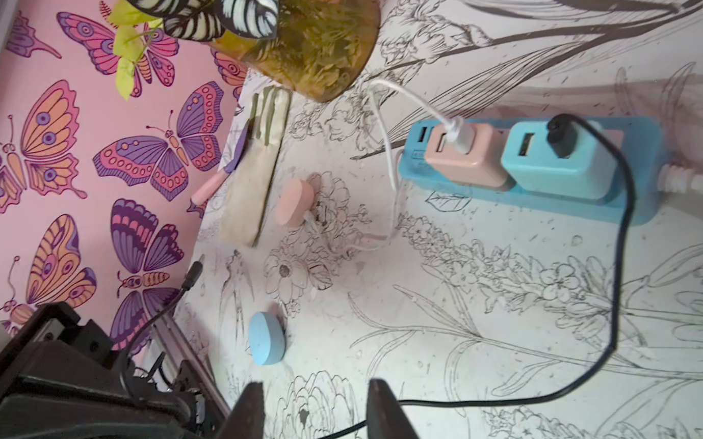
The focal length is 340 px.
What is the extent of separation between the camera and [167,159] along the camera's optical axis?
689 mm

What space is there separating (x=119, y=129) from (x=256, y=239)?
388 millimetres

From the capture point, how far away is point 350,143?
402 millimetres

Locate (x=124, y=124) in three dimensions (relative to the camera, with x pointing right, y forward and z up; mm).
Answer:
(-450, 625, 176)

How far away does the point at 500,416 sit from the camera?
0.781 feet

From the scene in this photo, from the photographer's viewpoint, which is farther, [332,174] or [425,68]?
[332,174]

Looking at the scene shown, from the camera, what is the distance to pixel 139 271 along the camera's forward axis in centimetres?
68.6

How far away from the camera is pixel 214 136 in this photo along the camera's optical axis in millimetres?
749

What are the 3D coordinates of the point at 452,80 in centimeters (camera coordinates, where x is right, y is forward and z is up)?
(9.1, 32.4, 12.0)

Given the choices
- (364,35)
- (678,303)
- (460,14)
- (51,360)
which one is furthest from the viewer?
(364,35)

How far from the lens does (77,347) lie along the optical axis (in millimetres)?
191

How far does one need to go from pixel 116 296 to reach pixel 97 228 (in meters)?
0.138

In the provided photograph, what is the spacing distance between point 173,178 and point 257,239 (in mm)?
337

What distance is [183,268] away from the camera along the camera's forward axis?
74.8 centimetres

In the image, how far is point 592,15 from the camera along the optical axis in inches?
10.07

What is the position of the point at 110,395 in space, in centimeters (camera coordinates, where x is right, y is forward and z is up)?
(-11.3, 15.2, -7.7)

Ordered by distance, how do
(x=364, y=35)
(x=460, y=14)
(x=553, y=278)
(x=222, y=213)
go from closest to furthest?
(x=553, y=278), (x=460, y=14), (x=364, y=35), (x=222, y=213)

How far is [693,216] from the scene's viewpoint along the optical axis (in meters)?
0.200

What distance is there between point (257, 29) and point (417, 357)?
27.3 centimetres

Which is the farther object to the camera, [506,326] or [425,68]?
[425,68]

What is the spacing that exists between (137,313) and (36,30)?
526 mm

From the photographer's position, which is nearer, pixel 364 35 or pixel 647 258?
pixel 647 258
